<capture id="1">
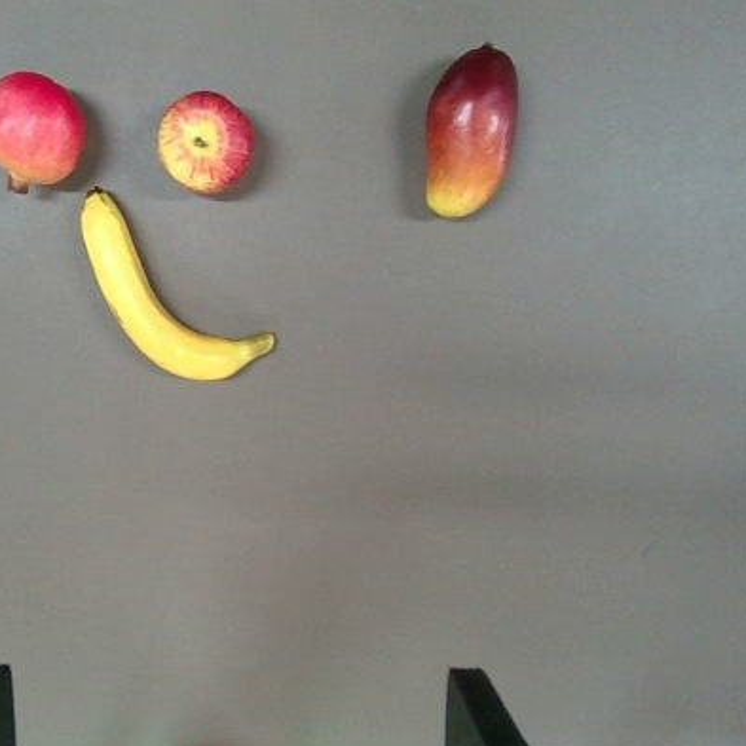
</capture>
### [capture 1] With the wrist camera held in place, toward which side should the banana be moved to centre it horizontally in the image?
right

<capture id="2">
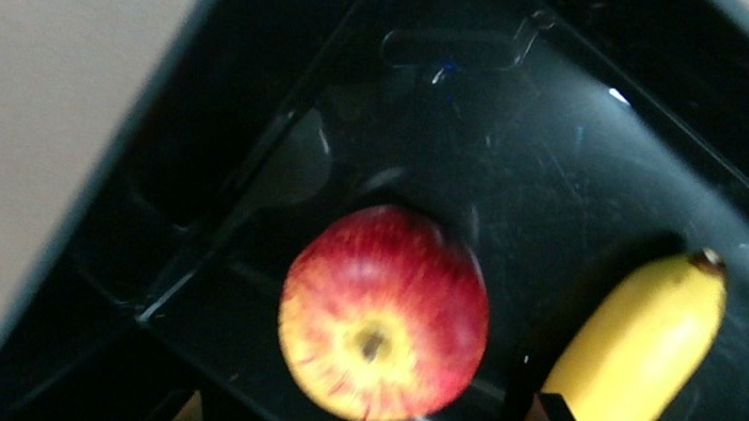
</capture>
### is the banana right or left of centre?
right

